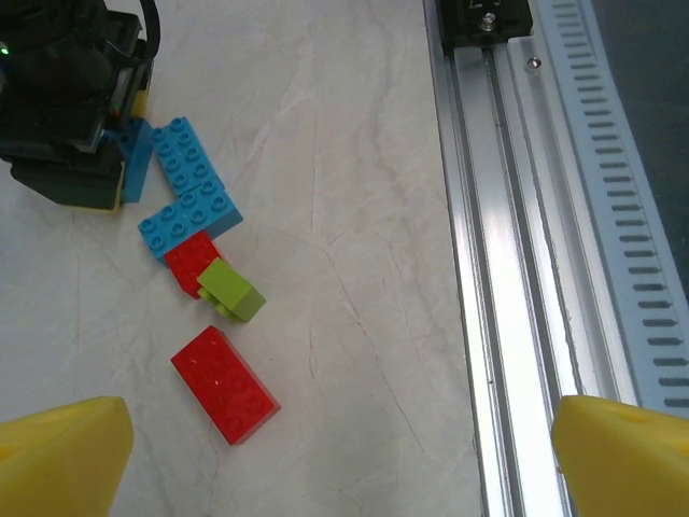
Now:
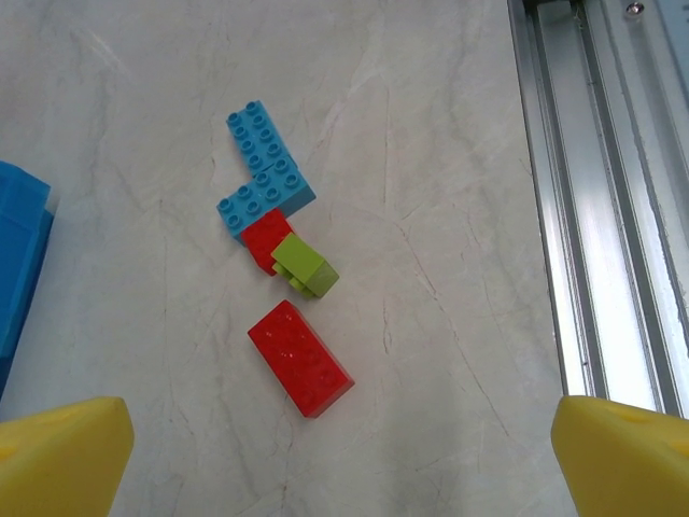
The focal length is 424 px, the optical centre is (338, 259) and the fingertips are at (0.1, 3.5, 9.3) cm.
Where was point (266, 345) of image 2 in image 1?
[190, 372]
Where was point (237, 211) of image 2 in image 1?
[160, 232]
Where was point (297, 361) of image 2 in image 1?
[223, 388]
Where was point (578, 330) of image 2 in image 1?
[485, 351]
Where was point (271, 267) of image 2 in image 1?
[196, 292]
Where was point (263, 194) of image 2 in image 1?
[188, 215]
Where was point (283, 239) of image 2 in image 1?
[210, 264]
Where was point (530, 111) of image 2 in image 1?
[446, 147]
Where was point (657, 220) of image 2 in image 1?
[550, 253]
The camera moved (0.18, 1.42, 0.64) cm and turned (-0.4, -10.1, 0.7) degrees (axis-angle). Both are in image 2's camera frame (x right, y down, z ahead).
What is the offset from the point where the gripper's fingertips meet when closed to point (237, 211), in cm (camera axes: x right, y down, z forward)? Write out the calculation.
In image 1: (160, 232)
Lens distortion: small
Without the rotation = (160, 232) rotated by (0.4, 10.1, -0.7) degrees = (242, 232)
Parallax in y = 232 − 211 = 21 px
Pixels from centre = 232 − 259 = -27 px
Depth = (focal length × move down − pixels from centre × move ahead) / parallax = (424 × 1.42 − (-27) × 0.64) / 21 = (602.08 − (-17.28)) / 21 = 619.36 / 21 = 29.5 cm
Right of the camera = (x − centre x) × depth / focal length = (237 − 338) × 29.5 / 424 = -7.0 cm
Down from the camera = (y − centre y) × depth / focal length = (211 − 259) × 29.5 / 424 = -3.3 cm
From the fingertips = (right, down, depth) − fingertips = (-7.0, -3.3, 29.5) − (0.1, 3.5, 9.3) = (-7.1, -6.8, 20.2) cm
Would closing now pinch that exact spot? no
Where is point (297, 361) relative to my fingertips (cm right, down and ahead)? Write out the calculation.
In image 1: (223, 388)
Lens distortion: small
Without the rotation = (223, 388) rotated by (0.4, 10.1, -0.7) degrees = (302, 382)
Parallax in y = 382 − 361 = 21 px
Pixels from centre = 382 − 259 = 123 px
Depth = (focal length × move down − pixels from centre × move ahead) / parallax = (424 × 1.42 − 123 × 0.64) / 21 = (602.08 − 78.72) / 21 = 523.36 / 21 = 24.9 cm
Right of the camera = (x − centre x) × depth / focal length = (297 − 338) × 24.9 / 424 = -2.4 cm
Down from the camera = (y − centre y) × depth / focal length = (361 − 259) × 24.9 / 424 = 6.0 cm
From the fingertips = (right, down, depth) − fingertips = (-2.4, 6.0, 24.9) − (0.1, 3.5, 9.3) = (-2.5, 2.5, 15.6) cm
Would closing now pinch that exact spot? no
